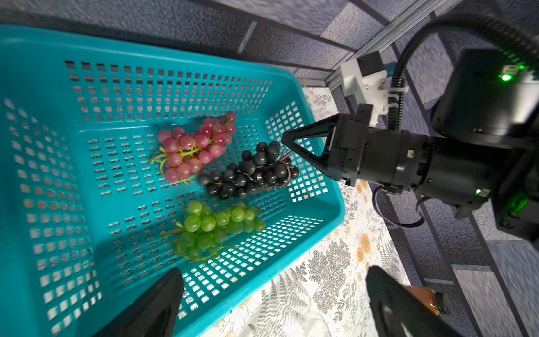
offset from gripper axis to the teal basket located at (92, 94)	Left by 192 millimeters / up by 62 millimeters.
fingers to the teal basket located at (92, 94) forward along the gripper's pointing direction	151 millimeters.
